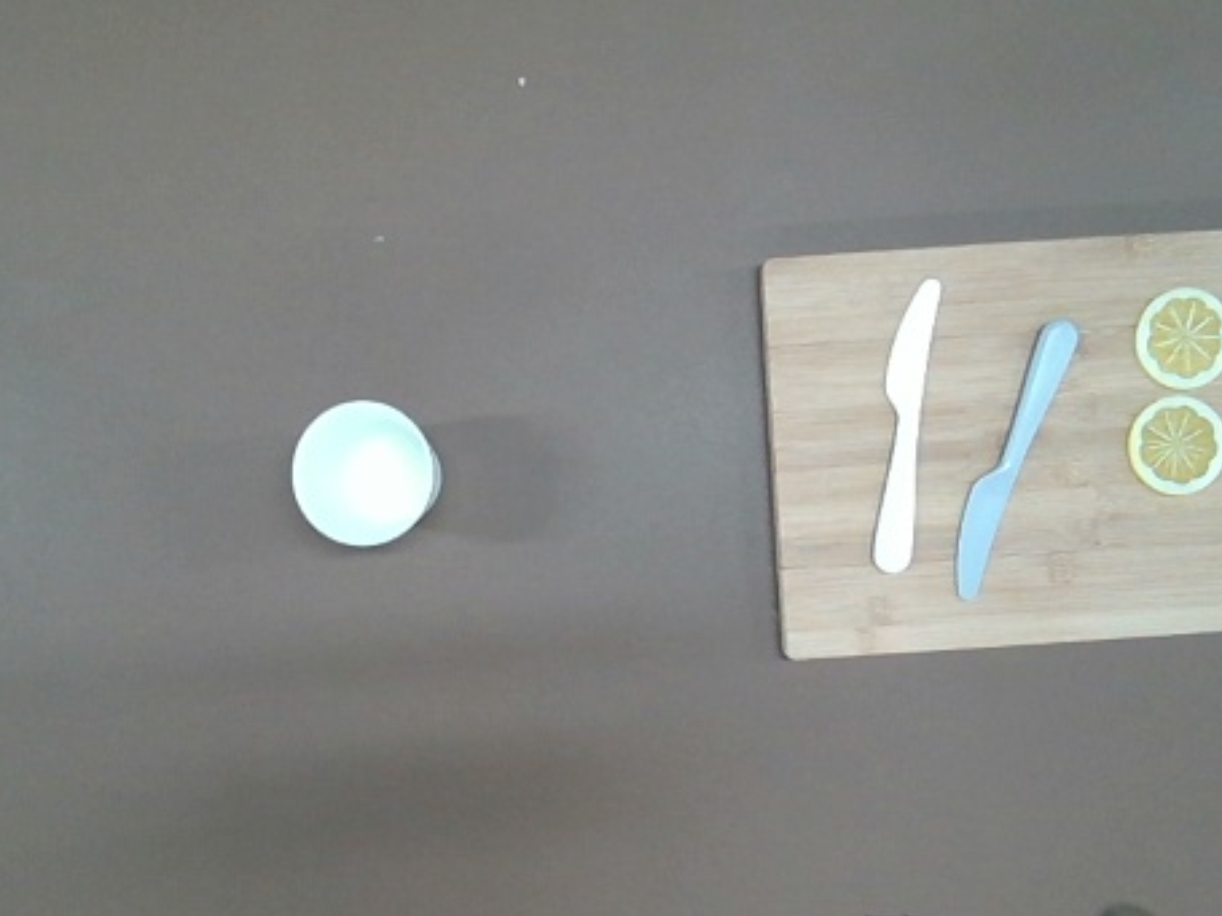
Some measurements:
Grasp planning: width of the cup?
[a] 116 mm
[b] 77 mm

b

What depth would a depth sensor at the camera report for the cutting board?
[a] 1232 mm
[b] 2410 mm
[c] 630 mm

c

